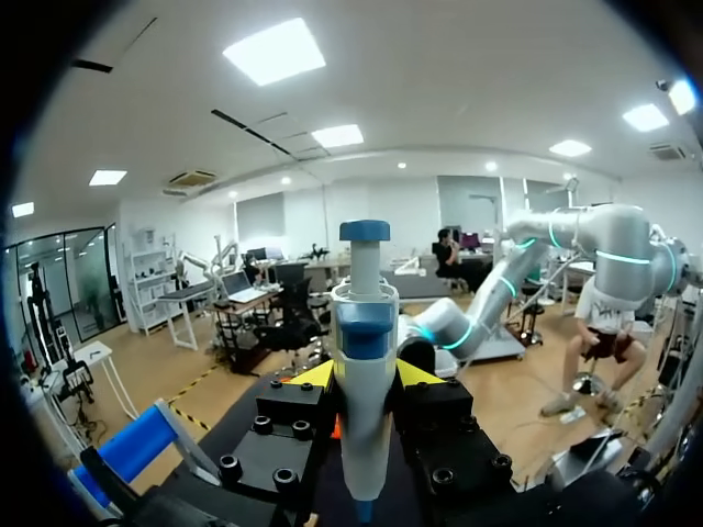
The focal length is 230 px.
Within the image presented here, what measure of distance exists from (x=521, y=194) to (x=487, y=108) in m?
3.826

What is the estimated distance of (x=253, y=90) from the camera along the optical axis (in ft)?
4.483

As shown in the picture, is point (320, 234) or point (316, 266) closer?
point (316, 266)

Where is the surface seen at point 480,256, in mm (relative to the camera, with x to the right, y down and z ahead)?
(2516, -386, 4550)

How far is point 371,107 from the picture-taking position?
201.9cm

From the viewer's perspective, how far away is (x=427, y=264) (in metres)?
4.570

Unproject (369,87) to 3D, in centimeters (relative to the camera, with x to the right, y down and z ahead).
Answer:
(6.1, -170.2, 161.8)

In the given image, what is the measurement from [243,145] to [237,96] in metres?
1.217

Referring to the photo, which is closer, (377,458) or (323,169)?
(377,458)

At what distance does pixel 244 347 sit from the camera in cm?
239.3

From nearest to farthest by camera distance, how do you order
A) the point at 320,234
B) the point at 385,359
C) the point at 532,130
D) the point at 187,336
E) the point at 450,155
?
1. the point at 385,359
2. the point at 532,130
3. the point at 187,336
4. the point at 450,155
5. the point at 320,234

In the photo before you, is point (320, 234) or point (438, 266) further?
point (320, 234)

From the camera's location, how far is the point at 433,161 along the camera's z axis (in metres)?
3.851

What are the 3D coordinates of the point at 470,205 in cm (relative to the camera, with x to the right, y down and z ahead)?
(252.5, -160.9, 490.5)

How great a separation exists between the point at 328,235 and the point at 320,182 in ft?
4.143

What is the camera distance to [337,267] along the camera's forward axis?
4.253 m

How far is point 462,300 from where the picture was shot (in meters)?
3.953

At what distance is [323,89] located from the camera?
1596 millimetres

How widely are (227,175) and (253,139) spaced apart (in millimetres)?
1580

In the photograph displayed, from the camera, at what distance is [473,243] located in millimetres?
4903

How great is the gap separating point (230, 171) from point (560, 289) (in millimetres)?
6256

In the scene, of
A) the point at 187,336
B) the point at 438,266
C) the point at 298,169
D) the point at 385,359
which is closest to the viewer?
the point at 385,359

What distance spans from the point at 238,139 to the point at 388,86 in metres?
1.904
